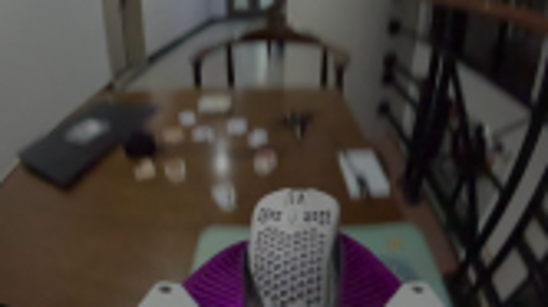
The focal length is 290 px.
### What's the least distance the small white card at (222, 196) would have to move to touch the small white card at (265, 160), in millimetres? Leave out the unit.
52

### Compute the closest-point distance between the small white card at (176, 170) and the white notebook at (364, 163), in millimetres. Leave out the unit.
239

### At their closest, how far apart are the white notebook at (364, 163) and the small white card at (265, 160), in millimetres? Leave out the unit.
101

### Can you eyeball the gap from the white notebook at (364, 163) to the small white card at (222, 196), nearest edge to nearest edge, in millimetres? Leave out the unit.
159

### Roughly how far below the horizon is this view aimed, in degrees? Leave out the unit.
34

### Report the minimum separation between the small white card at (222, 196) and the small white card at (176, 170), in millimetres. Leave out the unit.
55

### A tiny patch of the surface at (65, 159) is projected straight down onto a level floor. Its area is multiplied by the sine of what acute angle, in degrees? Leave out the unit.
88

